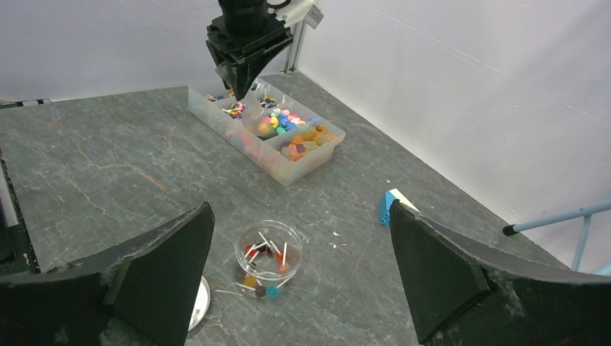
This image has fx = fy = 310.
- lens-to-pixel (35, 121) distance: 519 mm
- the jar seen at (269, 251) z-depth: 432 mm
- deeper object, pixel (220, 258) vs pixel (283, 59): Pixel (283, 59)
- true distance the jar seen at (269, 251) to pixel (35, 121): 457 mm
